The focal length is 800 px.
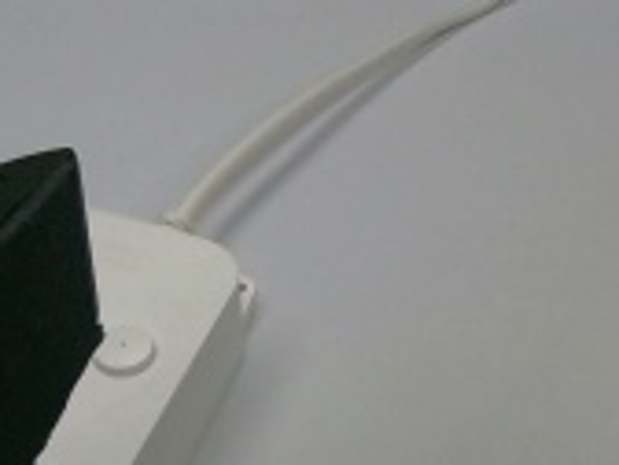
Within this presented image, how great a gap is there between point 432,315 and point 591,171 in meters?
0.113

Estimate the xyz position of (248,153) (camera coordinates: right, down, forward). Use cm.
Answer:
(-2.1, -2.8, 28.8)

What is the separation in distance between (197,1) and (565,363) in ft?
0.946

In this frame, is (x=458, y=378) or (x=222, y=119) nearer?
(x=458, y=378)

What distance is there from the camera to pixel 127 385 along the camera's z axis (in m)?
0.190

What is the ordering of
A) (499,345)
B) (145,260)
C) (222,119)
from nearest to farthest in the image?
(145,260) → (499,345) → (222,119)

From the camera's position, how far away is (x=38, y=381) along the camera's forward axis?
0.090 meters

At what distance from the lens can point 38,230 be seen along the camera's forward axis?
0.292ft

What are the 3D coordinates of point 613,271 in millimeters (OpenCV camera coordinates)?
(106, 14, 275)

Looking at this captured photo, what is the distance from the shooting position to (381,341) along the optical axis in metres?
0.245

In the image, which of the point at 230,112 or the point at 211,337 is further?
the point at 230,112

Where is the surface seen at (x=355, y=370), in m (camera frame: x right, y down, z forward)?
(0.014, 0.041, 0.236)

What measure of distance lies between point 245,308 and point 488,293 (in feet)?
0.267

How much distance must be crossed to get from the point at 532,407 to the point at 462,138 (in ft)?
0.468

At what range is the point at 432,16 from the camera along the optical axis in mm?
434

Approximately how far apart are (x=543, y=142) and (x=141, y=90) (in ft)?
0.578

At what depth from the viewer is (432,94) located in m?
0.366

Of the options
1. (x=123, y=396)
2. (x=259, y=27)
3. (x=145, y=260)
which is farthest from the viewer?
(x=259, y=27)

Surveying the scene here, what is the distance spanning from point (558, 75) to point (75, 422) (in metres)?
0.295

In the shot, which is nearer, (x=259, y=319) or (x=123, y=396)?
(x=123, y=396)

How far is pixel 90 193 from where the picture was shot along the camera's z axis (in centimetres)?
29.7

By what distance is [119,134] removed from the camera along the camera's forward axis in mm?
328

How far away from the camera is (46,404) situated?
0.092 metres
